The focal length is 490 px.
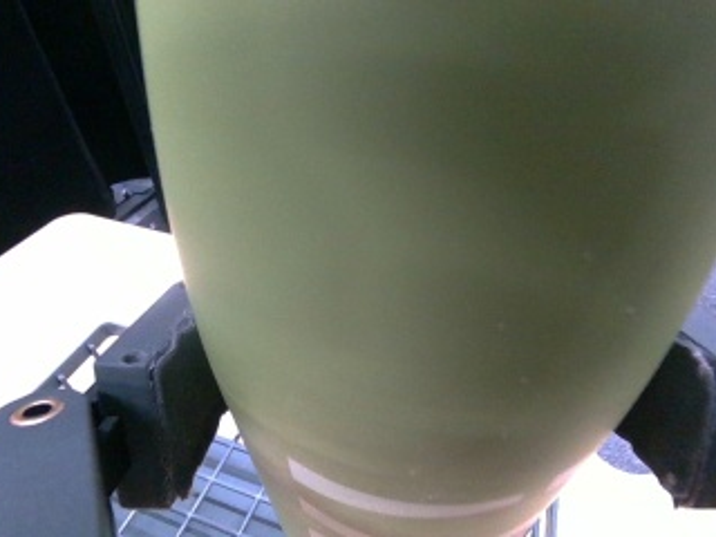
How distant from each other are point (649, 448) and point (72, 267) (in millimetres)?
491

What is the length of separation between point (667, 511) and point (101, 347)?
325 millimetres

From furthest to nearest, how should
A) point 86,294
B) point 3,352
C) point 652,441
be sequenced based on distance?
point 86,294 > point 3,352 > point 652,441

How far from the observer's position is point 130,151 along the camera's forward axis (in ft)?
4.76

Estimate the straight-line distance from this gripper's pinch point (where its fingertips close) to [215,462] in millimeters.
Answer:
224

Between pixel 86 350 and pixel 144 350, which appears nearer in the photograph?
pixel 144 350

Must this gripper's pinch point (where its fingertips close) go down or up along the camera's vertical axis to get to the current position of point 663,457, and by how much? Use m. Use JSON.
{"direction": "down", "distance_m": 0.024}

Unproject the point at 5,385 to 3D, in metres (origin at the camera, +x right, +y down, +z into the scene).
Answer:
(-0.256, 0.085, 0.356)

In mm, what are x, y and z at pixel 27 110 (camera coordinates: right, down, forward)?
(-764, -366, 1134)

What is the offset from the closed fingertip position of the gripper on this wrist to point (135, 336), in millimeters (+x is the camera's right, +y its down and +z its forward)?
(-45, 4, -37)

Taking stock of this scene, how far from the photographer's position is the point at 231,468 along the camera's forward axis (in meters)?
0.28

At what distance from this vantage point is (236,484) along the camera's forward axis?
27.4 centimetres

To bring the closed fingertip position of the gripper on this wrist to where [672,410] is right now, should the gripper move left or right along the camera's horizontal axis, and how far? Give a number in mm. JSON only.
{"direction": "right", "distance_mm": 38}

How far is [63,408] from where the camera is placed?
0.06m

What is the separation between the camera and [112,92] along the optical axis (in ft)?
4.30

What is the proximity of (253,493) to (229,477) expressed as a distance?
1.8 centimetres

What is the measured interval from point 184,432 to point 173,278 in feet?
1.27

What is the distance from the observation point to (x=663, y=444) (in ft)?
0.25

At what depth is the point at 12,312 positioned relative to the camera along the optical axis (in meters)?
0.41

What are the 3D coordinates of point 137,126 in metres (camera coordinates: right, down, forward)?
(-0.604, -0.390, 1.342)

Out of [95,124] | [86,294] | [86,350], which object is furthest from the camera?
[95,124]

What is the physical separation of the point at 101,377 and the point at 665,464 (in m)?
0.09

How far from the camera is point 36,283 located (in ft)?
1.45

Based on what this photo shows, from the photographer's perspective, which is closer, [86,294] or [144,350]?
[144,350]

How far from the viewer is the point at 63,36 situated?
1.16 m

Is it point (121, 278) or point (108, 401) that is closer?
point (108, 401)
